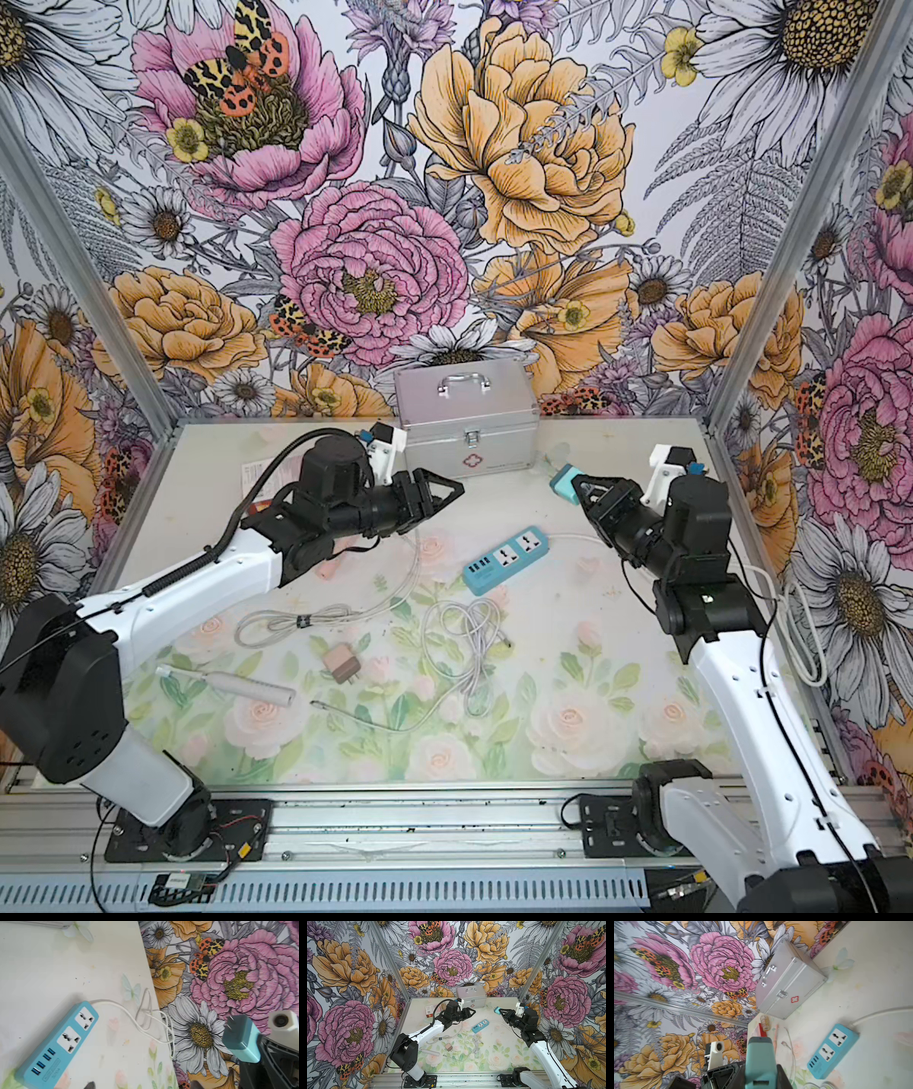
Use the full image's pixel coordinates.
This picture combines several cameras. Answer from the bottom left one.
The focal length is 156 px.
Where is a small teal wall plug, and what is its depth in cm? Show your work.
Pixel: (239, 1041)
Endpoints: (240, 1015), (241, 1061)
Size in the image = √((241 − 240)² + (1061 − 1015)²) = 46 px
Actual size ≈ 5.5 cm
Distance = focal length × actual size ÷ size in the image = 156 × 5.5 ÷ 46 = 18.7 cm
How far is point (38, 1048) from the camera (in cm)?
24.8
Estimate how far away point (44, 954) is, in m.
0.303
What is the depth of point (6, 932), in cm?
25.8
